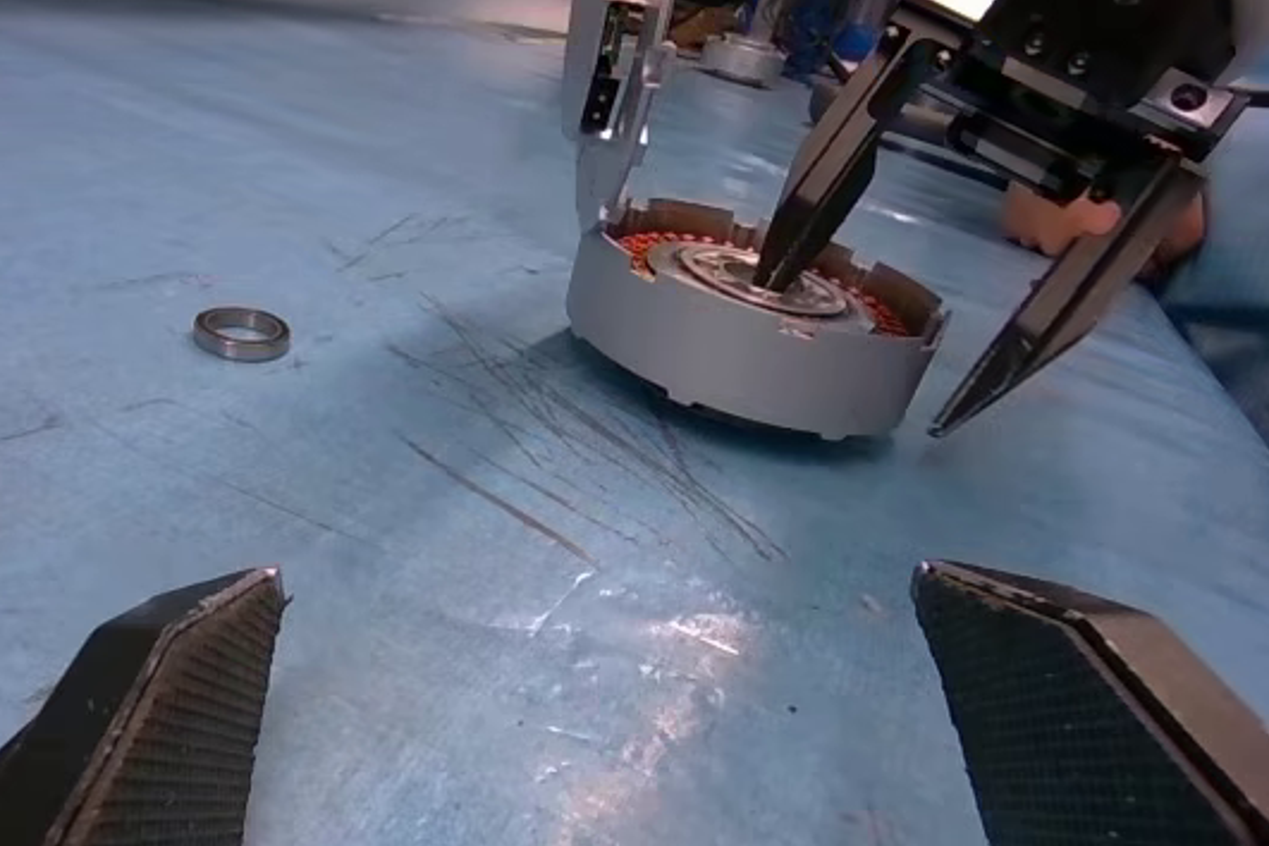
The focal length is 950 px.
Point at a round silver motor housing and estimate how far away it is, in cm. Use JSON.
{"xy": [739, 359], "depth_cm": 20.3}
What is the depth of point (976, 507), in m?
0.22
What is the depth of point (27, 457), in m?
0.15
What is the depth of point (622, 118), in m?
0.19
